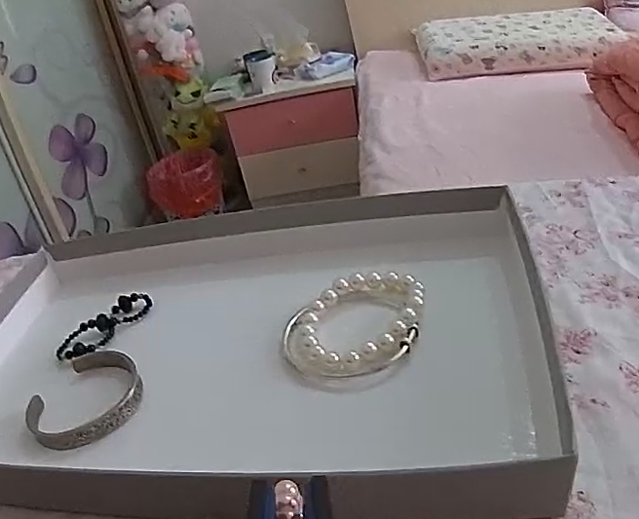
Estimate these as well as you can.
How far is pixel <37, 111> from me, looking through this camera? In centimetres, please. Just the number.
163.0

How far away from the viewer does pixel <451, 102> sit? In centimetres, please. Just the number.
152.8

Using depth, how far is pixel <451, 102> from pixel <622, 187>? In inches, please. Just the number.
47.2

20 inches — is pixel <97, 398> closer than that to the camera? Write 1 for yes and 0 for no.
1

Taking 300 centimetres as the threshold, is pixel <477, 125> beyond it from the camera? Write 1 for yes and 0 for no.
0

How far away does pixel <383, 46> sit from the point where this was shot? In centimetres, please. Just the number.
208.3

